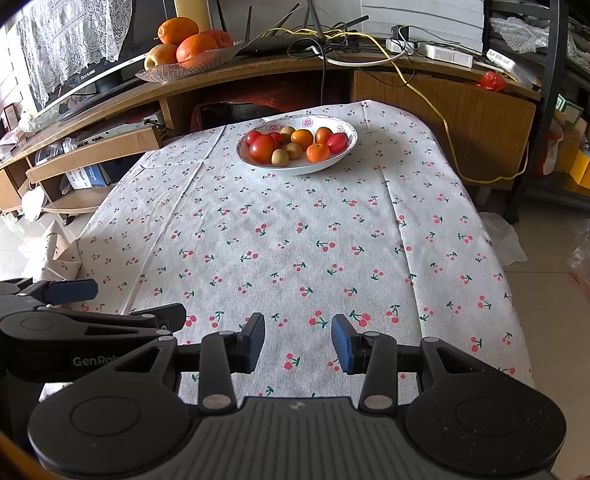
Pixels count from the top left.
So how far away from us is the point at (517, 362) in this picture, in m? roughly 0.168 m
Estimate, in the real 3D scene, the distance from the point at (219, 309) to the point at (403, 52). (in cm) roughly 54.9 cm
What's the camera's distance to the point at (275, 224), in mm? roughly 315 mm
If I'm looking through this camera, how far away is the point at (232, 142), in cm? roughly 47.6 cm
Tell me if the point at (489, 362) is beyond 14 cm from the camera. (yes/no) yes
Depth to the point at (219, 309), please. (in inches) roughly 9.8 in
